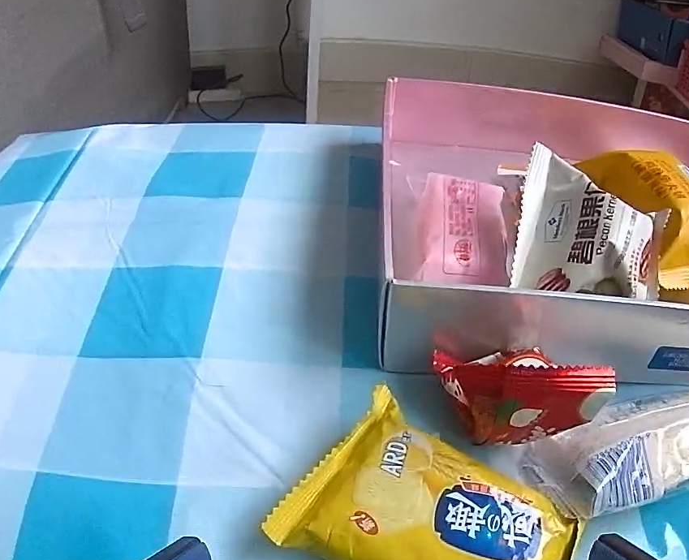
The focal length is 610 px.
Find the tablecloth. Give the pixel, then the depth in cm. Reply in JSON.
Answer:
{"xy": [77, 323], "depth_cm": 24.9}

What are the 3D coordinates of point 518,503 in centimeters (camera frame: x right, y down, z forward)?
(5.3, 6.8, 17.1)

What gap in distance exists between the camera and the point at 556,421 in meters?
0.182

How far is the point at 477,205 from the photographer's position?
0.277 m

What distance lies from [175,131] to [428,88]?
163 millimetres

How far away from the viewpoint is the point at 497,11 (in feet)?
3.851

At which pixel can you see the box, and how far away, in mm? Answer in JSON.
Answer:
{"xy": [637, 339], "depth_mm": 214}

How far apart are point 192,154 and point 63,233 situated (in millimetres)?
96

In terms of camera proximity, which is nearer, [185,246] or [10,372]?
[10,372]

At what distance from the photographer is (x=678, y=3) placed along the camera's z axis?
978 mm

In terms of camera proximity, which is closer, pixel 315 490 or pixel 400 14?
pixel 315 490

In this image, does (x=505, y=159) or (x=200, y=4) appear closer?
(x=505, y=159)

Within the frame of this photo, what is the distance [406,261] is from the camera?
257 millimetres

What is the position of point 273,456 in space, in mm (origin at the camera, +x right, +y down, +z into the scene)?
(-25, 61, 203)

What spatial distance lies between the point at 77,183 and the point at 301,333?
7.18 inches

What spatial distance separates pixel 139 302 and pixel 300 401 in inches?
3.62

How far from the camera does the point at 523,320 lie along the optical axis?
8.39 inches

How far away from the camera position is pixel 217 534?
0.180m

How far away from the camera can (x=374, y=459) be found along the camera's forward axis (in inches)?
7.05
